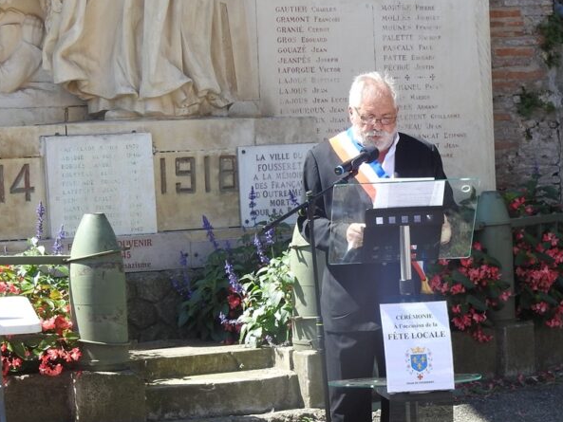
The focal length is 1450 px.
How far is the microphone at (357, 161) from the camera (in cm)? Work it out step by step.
Edge pixels: (339, 175), (377, 149)
Real size across the line of sight ≈ 18.5 cm
Apparent size = √((377 − 339)² + (175 − 149)²) = 46 px
Distance = focal length × real size ÷ apparent size = 1450 × 18.5 ÷ 46 = 583.2 cm
